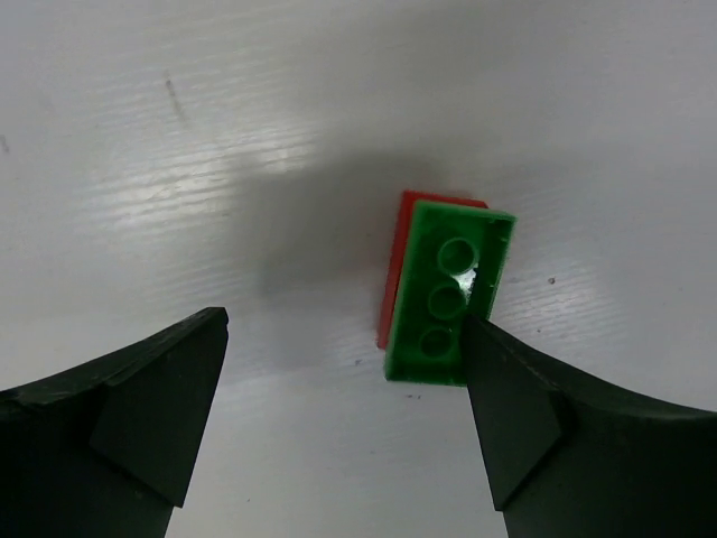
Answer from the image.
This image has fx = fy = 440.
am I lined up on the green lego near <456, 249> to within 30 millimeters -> nope
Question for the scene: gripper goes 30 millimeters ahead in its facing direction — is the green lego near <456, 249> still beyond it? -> nope
